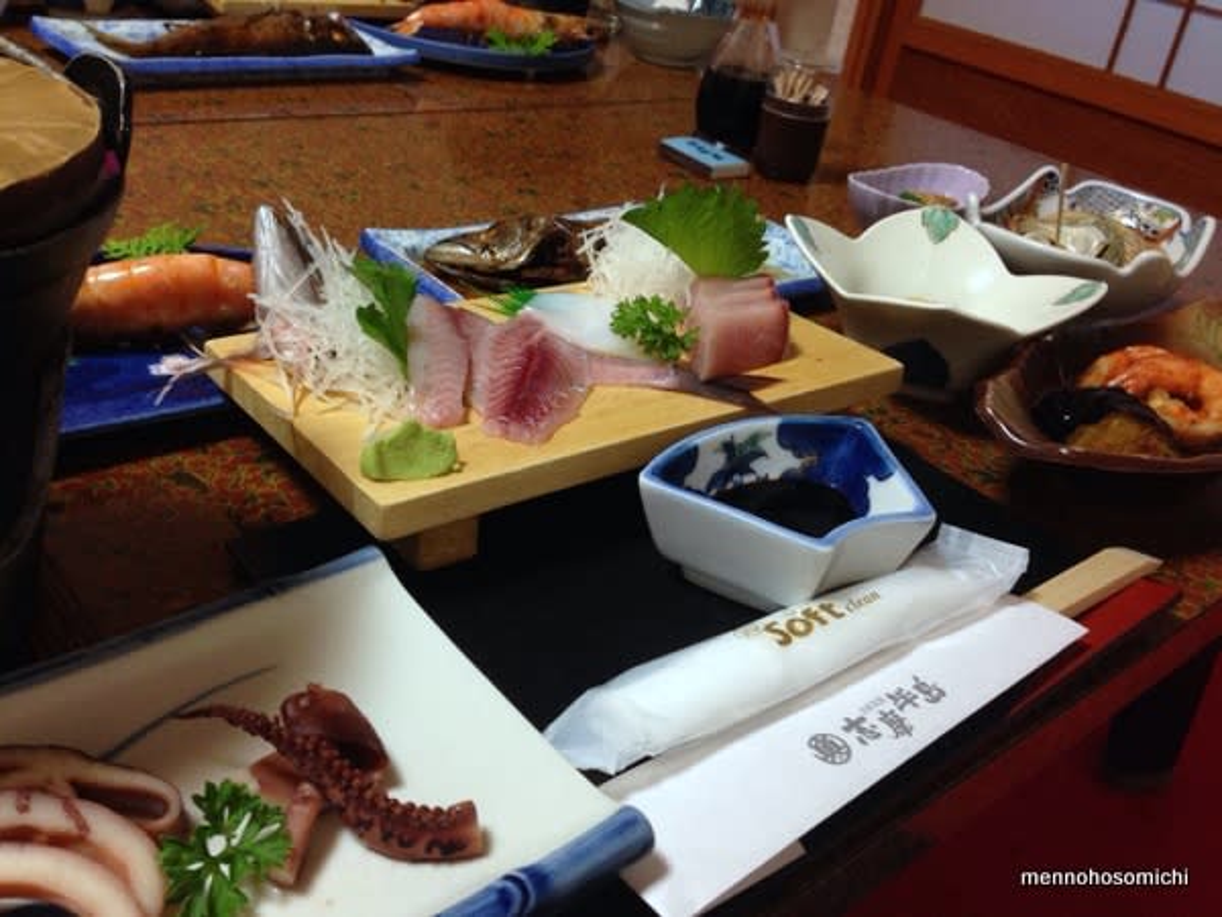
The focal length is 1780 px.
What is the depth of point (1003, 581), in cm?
61.9
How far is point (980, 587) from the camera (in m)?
0.61
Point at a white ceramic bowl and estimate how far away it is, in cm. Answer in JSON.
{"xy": [937, 294], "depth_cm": 80.3}
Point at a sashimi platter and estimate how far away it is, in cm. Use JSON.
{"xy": [520, 363], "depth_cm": 63.4}
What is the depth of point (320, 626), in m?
0.55
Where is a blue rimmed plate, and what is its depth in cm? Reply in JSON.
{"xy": [210, 66], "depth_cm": 102.6}
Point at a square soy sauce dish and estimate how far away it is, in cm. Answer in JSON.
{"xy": [783, 506], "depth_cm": 64.0}
